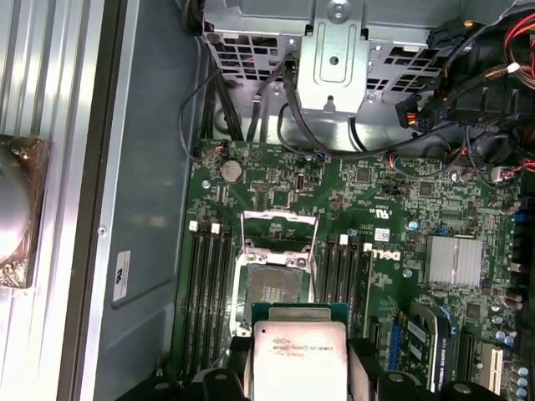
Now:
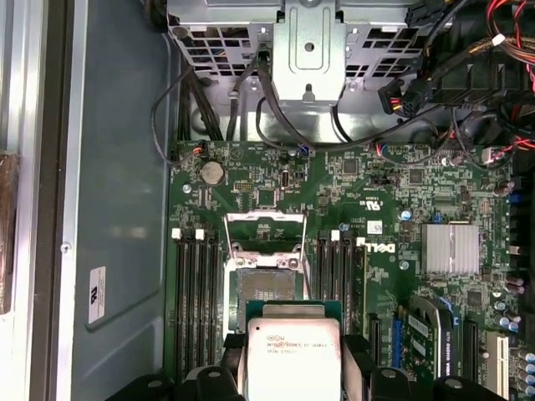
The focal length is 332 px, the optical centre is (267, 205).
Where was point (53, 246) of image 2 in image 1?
[91, 228]
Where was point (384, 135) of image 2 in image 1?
[398, 148]
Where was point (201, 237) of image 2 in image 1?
[217, 231]
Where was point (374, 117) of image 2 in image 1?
[390, 129]
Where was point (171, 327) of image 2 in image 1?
[182, 313]
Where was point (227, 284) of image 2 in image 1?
[237, 278]
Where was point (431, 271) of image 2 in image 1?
[433, 280]
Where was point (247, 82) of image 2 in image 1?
[270, 87]
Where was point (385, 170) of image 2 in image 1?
[397, 181]
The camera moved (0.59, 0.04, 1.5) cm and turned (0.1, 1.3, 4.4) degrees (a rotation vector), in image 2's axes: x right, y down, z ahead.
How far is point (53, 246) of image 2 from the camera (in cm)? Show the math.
Same point in image 1: (91, 228)
Lens distortion: small
Corrected for the turn = (91, 228) rotated by (-0.1, -1.3, -4.4) degrees = (84, 243)
Shift in x = 84 - 53 = 31 px
Pixels from centre = 84 - 267 = -183 px
Depth = (focal length · move right - pixels from centre · move ahead) / shift = (332 · 0.59 - (-183) · 1.5) / 31 = (195.88 - (-274.5)) / 31 = 470.38 / 31 = 15.2 cm
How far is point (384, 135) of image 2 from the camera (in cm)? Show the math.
Same point in image 1: (398, 148)
Lens distortion: small
Corrected for the turn = (398, 148) rotated by (-0.1, -1.3, -4.4) degrees = (385, 140)
Shift in y = 140 - 135 = 5 px, too small to triangulate
Depth by eye ≈ 28.5 cm
